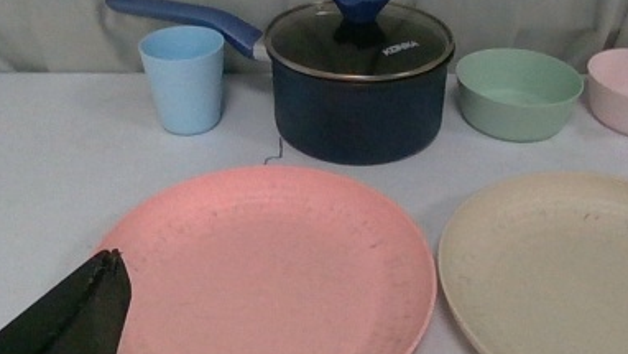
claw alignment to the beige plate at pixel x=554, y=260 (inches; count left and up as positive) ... (-6, -10)
